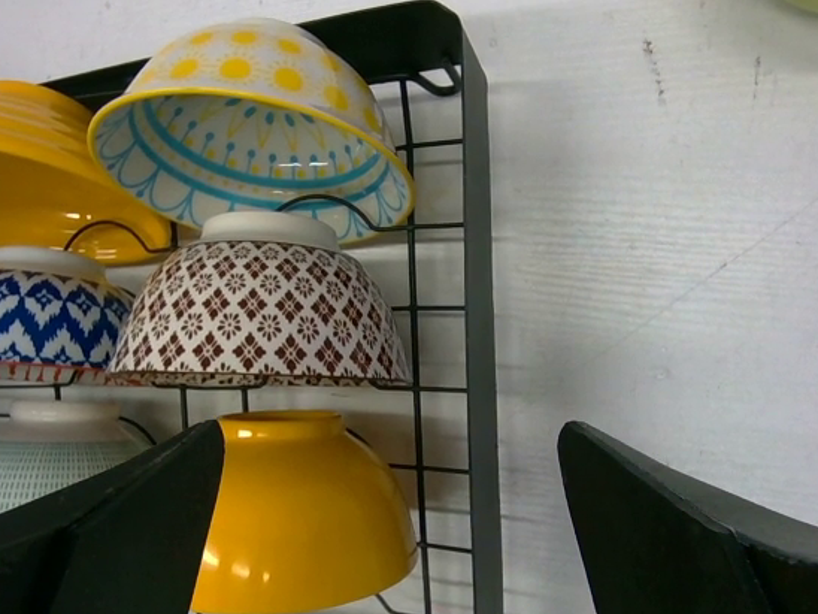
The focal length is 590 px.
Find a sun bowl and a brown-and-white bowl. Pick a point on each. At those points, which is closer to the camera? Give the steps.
Sun bowl: pixel (257, 123), depth ≈ 25.7 cm
Brown-and-white bowl: pixel (257, 317), depth ≈ 18.1 cm
Comparison: 18.1 < 25.7
Answer: brown-and-white bowl
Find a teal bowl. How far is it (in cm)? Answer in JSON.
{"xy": [11, 468], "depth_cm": 24.0}
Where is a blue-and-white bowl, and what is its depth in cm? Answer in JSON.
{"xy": [11, 317], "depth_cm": 22.7}
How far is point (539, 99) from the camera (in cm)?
25.6
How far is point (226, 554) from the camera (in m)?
0.19
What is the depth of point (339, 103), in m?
0.19
